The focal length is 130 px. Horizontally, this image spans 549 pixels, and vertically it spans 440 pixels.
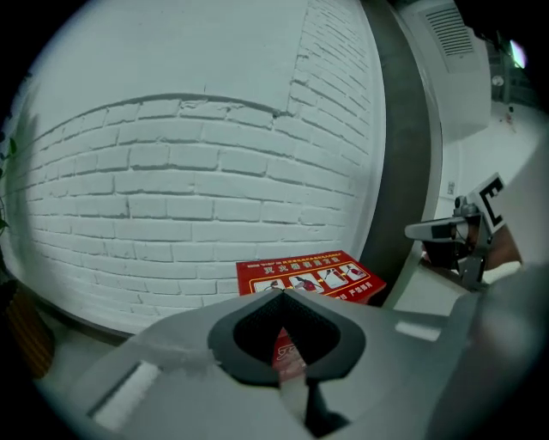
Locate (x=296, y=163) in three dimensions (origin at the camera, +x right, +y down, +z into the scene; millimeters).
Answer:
(57, -163, 345)

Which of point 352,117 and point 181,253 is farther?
point 352,117

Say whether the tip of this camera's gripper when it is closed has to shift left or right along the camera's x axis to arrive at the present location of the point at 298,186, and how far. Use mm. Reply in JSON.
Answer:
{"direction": "right", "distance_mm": 56}

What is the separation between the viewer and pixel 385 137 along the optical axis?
390 mm

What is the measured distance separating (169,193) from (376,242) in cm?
72.8

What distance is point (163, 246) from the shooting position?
0.926 ft

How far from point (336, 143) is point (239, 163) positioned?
1.045 feet

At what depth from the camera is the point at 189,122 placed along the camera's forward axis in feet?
0.734

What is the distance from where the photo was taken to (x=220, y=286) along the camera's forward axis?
375 mm

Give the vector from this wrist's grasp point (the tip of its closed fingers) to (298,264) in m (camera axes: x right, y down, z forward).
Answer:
(0.051, 0.061, 0.224)

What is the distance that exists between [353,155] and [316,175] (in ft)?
0.633

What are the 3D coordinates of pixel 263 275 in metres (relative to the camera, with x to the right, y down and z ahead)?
(-0.029, 0.125, 0.285)

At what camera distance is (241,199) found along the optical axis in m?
0.324

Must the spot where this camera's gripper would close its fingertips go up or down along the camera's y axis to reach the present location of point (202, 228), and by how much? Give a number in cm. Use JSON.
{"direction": "up", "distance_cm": 3.6}

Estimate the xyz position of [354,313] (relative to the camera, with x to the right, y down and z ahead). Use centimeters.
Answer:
(4.6, 5.4, 5.9)

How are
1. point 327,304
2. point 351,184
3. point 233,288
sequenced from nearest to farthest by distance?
point 327,304, point 233,288, point 351,184

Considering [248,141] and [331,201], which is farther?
[331,201]

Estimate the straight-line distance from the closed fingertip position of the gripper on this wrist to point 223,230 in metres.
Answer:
0.268

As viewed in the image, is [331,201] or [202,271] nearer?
[202,271]

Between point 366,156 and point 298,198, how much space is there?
0.357m

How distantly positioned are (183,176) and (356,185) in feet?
1.846

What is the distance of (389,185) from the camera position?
1.339 ft

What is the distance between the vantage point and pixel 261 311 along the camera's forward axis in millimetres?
76

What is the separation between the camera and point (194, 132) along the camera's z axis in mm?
237

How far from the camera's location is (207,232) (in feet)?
1.041

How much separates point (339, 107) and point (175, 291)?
81.7 cm

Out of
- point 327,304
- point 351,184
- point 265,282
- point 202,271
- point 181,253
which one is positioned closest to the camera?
point 327,304
